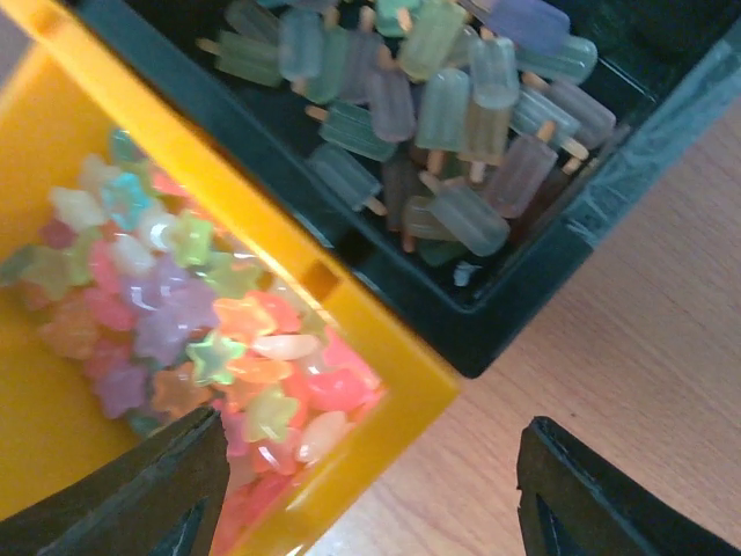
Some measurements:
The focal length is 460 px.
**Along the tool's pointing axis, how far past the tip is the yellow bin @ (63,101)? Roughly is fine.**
9 cm

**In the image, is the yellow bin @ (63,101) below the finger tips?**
No

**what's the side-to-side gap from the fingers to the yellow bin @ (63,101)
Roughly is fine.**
Left by 11 cm

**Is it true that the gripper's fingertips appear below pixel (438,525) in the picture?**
No

